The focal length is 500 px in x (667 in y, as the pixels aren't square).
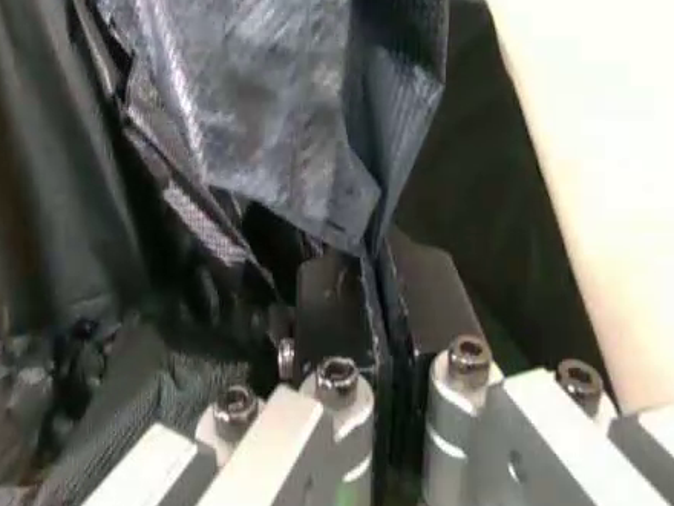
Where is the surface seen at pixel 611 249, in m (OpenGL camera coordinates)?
(0.148, 0.002, -0.277)

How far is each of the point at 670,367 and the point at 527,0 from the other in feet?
0.628

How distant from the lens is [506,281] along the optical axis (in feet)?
0.825

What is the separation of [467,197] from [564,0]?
0.078 meters

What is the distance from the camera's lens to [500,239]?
0.244m

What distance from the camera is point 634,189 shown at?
0.262m

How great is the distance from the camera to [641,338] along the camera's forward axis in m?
0.299

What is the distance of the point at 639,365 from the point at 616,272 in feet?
0.181

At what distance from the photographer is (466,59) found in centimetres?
21.2

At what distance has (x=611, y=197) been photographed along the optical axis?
0.868 feet

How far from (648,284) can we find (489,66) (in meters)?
0.146

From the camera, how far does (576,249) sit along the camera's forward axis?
0.278m

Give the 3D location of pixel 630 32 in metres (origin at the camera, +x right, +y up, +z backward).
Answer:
(0.133, 0.075, -0.231)

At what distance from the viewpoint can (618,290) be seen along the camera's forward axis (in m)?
0.287

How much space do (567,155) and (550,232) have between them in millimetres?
31

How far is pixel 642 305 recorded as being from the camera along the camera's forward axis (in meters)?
0.290

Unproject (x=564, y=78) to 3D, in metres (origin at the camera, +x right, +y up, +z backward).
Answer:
(0.108, 0.062, -0.242)
